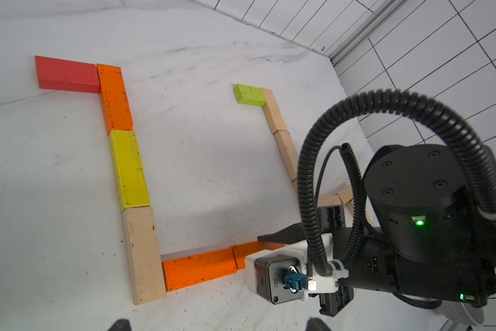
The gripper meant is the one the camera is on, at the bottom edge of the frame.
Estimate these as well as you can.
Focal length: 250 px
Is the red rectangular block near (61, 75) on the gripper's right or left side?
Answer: left
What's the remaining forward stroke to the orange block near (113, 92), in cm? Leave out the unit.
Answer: 25.2
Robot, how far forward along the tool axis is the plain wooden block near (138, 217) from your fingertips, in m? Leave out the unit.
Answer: 0.157
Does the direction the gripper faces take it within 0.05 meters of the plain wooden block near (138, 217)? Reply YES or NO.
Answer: NO
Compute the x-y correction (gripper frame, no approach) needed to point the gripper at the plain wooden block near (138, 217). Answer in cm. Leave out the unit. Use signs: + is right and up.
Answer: -7.8, -5.5
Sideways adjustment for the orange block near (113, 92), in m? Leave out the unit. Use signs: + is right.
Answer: -0.119
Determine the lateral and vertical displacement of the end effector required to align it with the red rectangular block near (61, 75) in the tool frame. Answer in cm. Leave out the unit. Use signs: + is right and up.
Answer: -16.4, 6.8
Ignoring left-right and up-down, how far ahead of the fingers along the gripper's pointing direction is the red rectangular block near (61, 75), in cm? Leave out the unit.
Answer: 23.1
